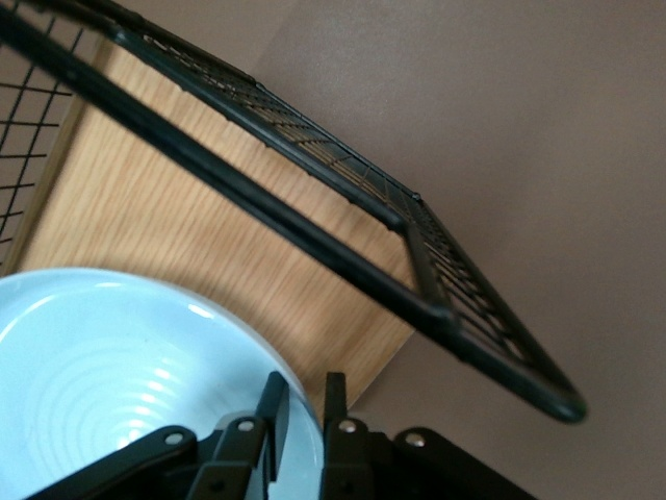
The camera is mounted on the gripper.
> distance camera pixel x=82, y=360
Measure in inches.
roughly 6.4 inches
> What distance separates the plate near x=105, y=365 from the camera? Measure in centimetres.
roughly 16.3 centimetres
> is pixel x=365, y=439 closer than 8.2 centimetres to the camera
no
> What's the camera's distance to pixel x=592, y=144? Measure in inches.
roughly 10.9 inches
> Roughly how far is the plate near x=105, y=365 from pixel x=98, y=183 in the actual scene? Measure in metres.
roughly 0.073 metres
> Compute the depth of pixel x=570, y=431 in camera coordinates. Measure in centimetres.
roughly 33.0 centimetres
